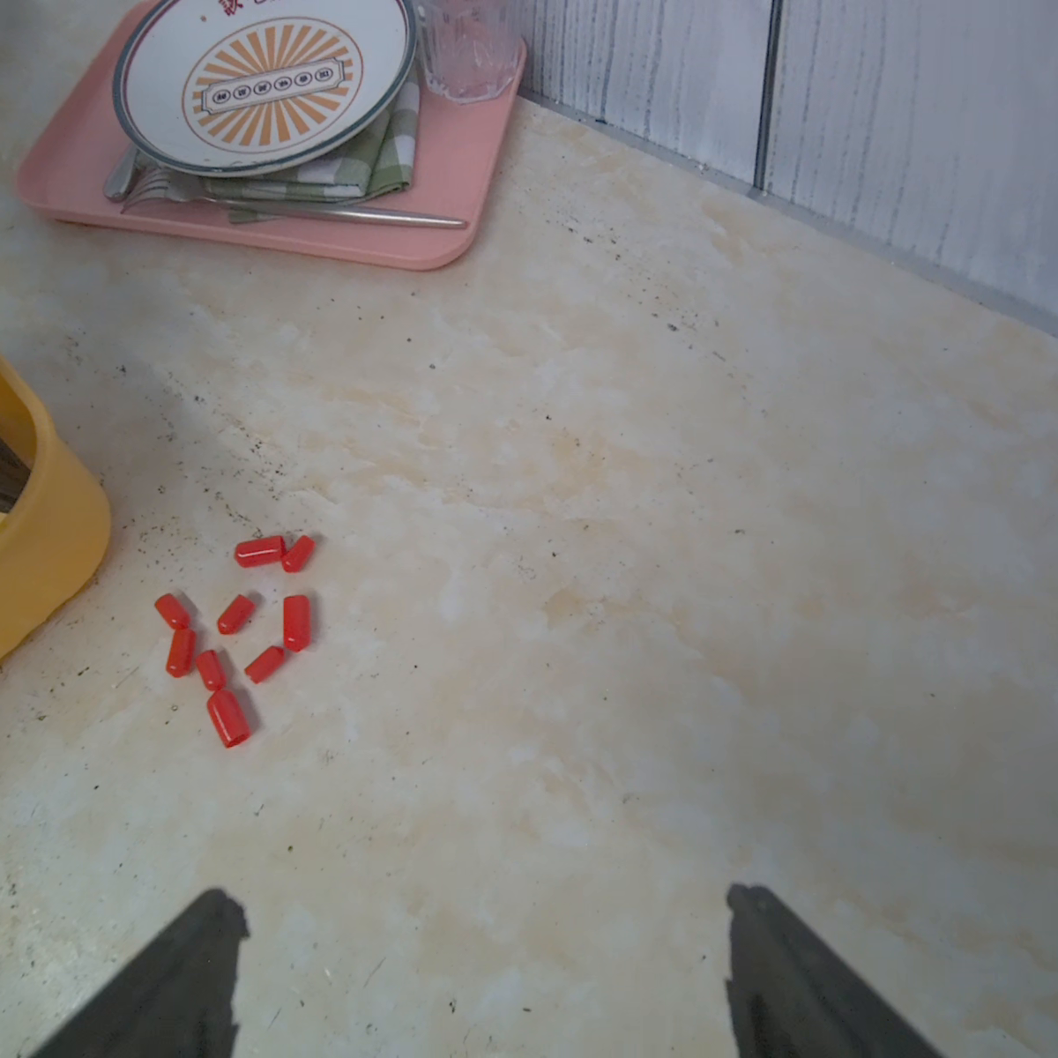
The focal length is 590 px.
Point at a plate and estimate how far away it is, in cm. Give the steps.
Pixel: (249, 82)
Opposite edges: (113, 88), (398, 88)
Size in the image = 398 - 113 = 285 px
Real size ≈ 18.7 cm
Depth = focal length · real size / size in the image = 590 · 18.7 / 285 = 38.7 cm
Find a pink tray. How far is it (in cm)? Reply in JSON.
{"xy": [460, 134], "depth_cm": 39.5}
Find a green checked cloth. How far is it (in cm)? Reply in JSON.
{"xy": [367, 167], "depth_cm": 36.4}
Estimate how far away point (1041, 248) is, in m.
0.326
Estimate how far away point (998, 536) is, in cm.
28.6
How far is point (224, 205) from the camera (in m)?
0.370
